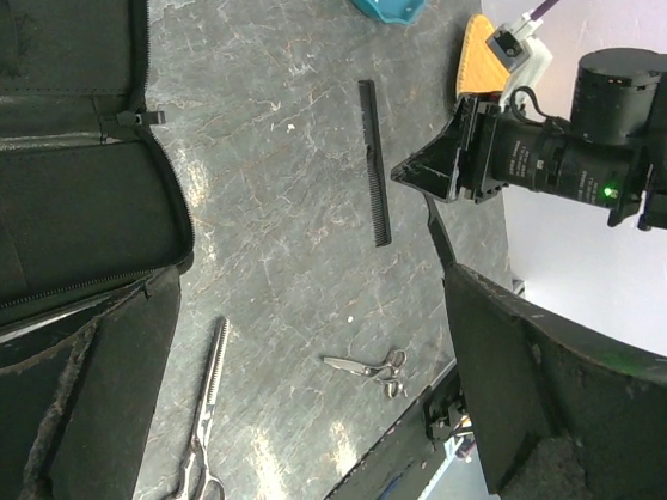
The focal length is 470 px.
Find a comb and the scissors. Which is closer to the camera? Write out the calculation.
Comb: pixel (377, 182), depth ≈ 52.3 cm
Scissors: pixel (196, 451), depth ≈ 34.0 cm
Compare the depths: 34.0 < 52.3
Closer to the camera: scissors
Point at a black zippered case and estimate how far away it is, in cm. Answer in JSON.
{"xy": [59, 218], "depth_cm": 25.7}
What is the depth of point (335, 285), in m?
0.465
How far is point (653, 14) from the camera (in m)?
0.666
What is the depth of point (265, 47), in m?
0.399
